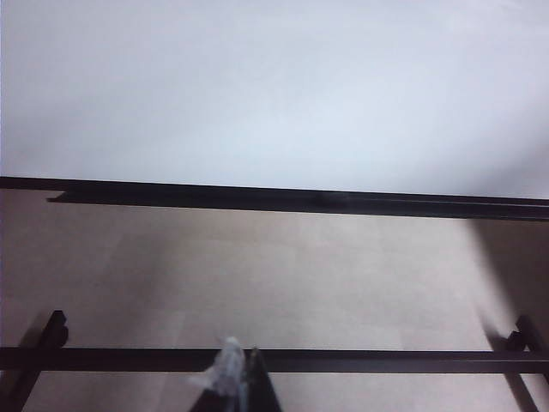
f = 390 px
(1) For my depth test, please say which of the black rail located at (385, 360) and the whiteboard located at (275, 85) is the farther object.
Solution: black rail
(2) How far away from the viewer does the point at (512, 389) sit, in centimeters? Digits only.
Solution: 100.4
(3) How far does the point at (75, 94) lie from the point of view of this shot, in centimeters? Digits only.
Solution: 39.7
(4) For this image, determine the depth of the point at (99, 167). Use centimeters. Digits only.
Solution: 44.6
(5) distance from camera to the point at (113, 373), in centimeters? Digits only.
Solution: 100.1
(6) Work out how far the point at (443, 154) is from the camera's viewpoint. Use centimeters. Digits only.
Solution: 43.4
